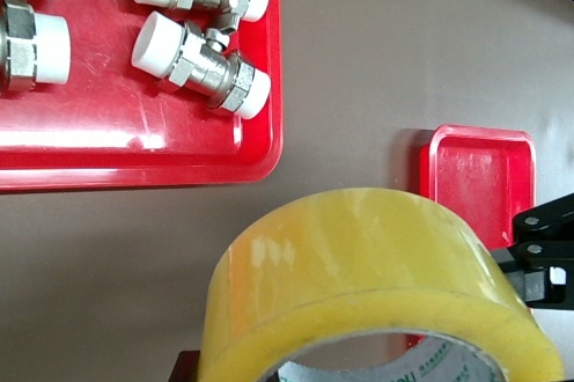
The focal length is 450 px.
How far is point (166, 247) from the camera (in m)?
0.365
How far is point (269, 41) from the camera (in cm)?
38.3
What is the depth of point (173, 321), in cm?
37.1
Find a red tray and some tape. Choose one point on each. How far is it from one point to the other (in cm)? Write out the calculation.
Red tray: at (104, 130), depth ≈ 33.2 cm
Tape: at (351, 263), depth ≈ 11.3 cm
Offset in the image plane ≈ 15.4 cm
Depth offset = 33.2 - 11.3 = 21.9 cm
Distance = √(offset in the image plane² + depth offset²) = √(15.4² + 21.9²) = 26.8 cm
